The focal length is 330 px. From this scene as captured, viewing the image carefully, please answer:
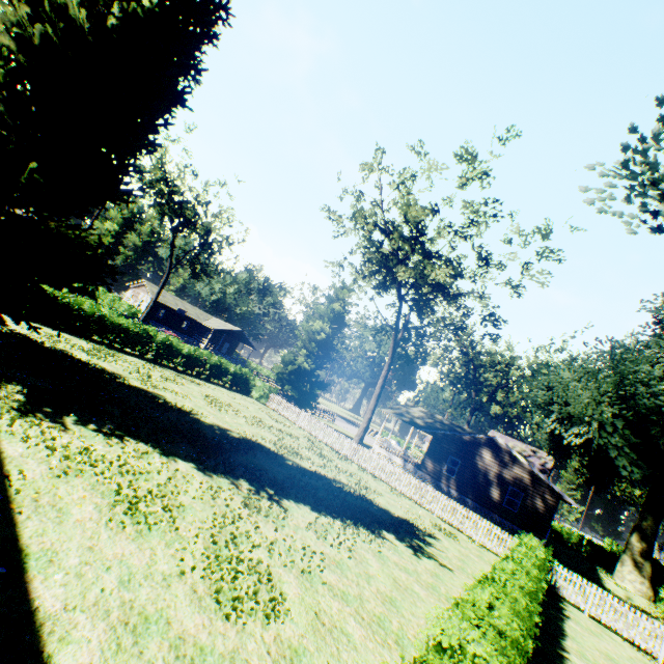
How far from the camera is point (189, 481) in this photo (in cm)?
911

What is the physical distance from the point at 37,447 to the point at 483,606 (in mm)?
9704

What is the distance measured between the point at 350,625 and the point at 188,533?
3767 millimetres

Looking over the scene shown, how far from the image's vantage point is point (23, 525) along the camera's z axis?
204 inches

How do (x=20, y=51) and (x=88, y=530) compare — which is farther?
(x=20, y=51)

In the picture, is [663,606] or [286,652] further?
[663,606]

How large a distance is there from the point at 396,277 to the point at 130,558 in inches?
856

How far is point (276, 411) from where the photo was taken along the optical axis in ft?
102

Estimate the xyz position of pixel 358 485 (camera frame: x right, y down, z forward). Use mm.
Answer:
(1469, 8499, 18438)

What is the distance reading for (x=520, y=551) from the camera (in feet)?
41.4

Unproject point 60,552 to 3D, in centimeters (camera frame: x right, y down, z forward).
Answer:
(-411, 334, 504)

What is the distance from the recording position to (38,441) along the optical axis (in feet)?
24.9

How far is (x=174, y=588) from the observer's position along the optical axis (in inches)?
213

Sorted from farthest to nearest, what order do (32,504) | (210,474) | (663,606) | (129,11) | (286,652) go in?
(663,606) > (129,11) > (210,474) > (32,504) > (286,652)

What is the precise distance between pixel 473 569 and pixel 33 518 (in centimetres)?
1541

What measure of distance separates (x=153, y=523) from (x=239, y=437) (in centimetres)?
925

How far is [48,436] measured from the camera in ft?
26.2

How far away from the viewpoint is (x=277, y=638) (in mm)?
5445

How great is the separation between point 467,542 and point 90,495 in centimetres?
1843

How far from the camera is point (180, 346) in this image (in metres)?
26.2

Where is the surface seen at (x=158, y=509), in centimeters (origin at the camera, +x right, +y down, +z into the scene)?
(-375, 384, 717)

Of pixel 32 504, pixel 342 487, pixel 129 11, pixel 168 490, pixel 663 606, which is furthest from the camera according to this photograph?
pixel 663 606
